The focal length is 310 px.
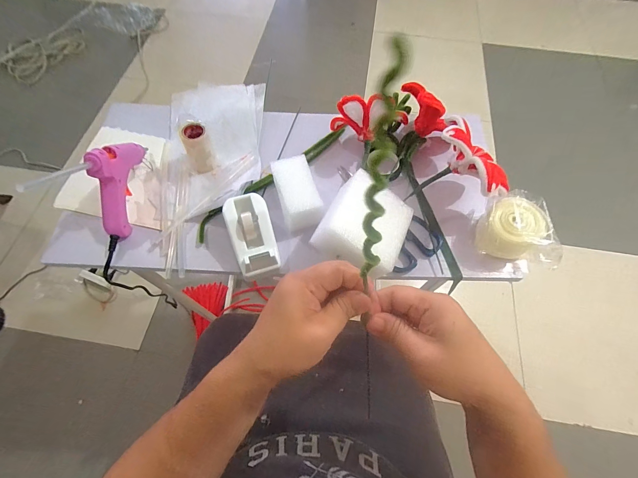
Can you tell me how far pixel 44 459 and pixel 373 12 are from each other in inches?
90.08

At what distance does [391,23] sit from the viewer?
5.305 ft

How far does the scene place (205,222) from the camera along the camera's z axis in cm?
41.0

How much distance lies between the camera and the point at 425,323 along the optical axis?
23.8 cm

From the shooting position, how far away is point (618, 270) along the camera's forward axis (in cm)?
105.7

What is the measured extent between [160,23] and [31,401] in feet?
5.777

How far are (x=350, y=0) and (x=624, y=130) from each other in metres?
1.519

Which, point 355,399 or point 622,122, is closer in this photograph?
point 355,399

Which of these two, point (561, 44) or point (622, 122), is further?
point (561, 44)

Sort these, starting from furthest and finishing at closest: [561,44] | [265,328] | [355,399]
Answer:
1. [561,44]
2. [355,399]
3. [265,328]

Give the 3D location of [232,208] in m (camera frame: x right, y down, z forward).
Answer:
(-0.107, -0.038, 0.379)

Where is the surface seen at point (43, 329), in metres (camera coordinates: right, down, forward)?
(-0.873, 0.288, 0.970)

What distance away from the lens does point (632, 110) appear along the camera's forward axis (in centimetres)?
143.1

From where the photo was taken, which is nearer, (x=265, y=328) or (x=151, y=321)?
(x=265, y=328)

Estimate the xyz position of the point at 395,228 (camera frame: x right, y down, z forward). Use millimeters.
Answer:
(87, -12, 344)

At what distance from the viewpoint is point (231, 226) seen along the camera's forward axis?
37.0 cm

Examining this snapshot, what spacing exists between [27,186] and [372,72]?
4.986ft

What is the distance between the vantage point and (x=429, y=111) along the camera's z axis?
16.67 inches

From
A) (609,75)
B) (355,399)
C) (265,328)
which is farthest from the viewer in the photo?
(609,75)

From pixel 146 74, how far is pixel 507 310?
1859mm

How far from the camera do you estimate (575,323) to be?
106.7 cm

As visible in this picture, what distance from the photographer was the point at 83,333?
99.4 cm

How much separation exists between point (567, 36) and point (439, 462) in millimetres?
2328
